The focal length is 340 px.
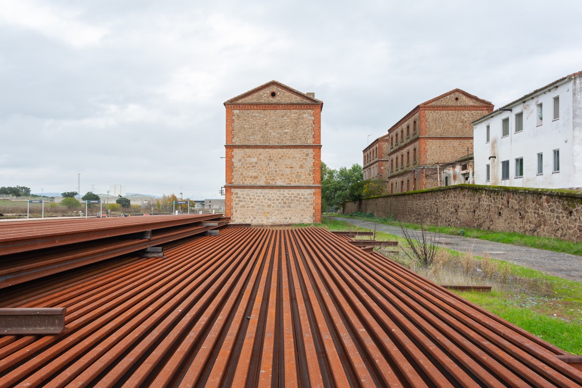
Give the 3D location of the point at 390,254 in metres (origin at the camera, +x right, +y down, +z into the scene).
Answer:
(2.21, 1.34, 7.52)

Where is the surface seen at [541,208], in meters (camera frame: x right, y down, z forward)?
(8.58, 0.51, 11.79)

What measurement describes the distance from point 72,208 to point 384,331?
3923cm

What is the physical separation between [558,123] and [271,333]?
1818 cm

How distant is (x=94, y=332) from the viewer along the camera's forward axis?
1.96 metres

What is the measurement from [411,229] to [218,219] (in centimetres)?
1090

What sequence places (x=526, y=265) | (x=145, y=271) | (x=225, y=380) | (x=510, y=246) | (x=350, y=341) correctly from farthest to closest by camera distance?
(x=510, y=246), (x=526, y=265), (x=145, y=271), (x=350, y=341), (x=225, y=380)

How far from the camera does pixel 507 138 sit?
62.0 feet

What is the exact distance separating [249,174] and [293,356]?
52.2ft

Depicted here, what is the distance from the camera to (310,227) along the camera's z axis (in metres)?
12.8

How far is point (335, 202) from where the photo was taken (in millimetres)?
48995

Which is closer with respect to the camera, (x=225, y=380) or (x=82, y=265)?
(x=225, y=380)

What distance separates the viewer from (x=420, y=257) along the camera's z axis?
21.5ft

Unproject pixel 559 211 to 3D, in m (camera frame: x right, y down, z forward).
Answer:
(8.55, 0.57, 10.99)

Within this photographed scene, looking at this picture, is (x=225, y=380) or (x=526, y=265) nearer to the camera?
(x=225, y=380)

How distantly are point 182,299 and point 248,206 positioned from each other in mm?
14743

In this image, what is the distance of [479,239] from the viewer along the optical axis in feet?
43.7

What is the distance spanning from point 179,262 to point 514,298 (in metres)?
4.50

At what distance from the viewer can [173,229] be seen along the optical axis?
672cm

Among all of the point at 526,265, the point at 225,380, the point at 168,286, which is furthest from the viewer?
the point at 526,265

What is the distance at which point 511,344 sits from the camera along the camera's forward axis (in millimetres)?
1979

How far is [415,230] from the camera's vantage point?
16.1m

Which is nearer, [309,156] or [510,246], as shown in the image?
[510,246]
